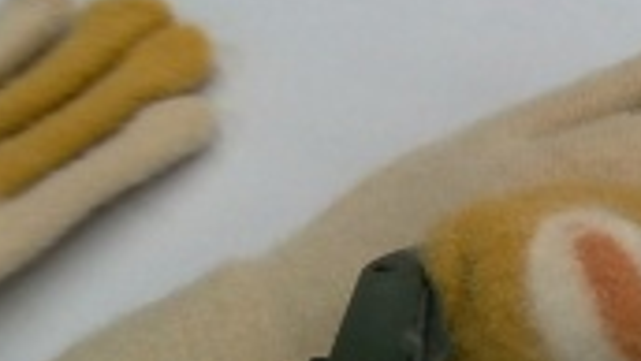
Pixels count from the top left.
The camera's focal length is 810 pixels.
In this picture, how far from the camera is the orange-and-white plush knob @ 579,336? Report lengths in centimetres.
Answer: 7.4 centimetres
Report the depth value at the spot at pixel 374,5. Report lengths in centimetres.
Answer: 23.9 centimetres
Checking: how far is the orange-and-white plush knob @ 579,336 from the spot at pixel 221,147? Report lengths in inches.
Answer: 5.9 inches
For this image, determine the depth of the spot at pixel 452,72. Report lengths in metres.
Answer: 0.217 metres
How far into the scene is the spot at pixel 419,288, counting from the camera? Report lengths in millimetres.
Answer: 89 millimetres
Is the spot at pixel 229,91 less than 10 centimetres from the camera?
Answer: Nope
